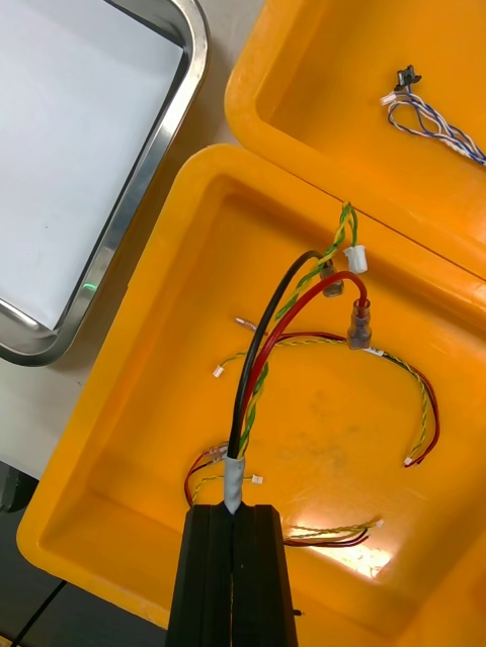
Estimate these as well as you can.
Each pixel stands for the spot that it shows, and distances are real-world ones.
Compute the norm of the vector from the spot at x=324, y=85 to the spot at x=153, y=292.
~0.169 m
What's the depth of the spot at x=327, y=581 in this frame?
~0.338 m
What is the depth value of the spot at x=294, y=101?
~0.251 m
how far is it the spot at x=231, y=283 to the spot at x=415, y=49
~0.183 m
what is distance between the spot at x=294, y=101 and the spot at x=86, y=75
~0.135 m
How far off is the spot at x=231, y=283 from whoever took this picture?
~0.283 m
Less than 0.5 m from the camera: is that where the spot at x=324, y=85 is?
yes
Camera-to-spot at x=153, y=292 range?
~0.222 m
